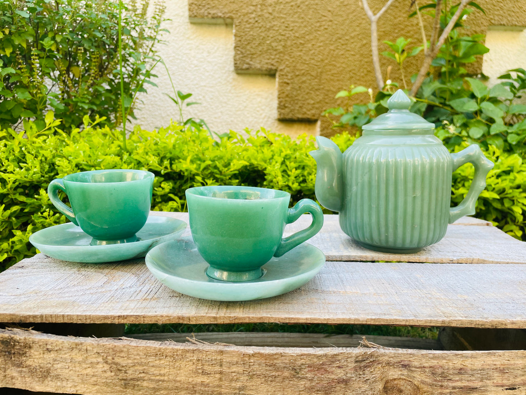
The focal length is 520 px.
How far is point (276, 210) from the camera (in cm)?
40.1
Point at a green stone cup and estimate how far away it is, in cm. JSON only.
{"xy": [244, 228], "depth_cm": 39.1}
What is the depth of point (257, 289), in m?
0.37
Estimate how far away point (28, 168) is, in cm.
68.1
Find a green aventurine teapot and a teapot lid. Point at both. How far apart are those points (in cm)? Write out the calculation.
Green aventurine teapot: pixel (396, 181), depth ≈ 47.8 cm
Teapot lid: pixel (398, 116), depth ≈ 50.6 cm
Gap in the image plane ≈ 6.5 cm
Depth gap = 50.6 - 47.8 = 2.8 cm
Distance = √(gap in the image plane² + depth gap²) = √(6.5² + 2.8²) = 7.1 cm
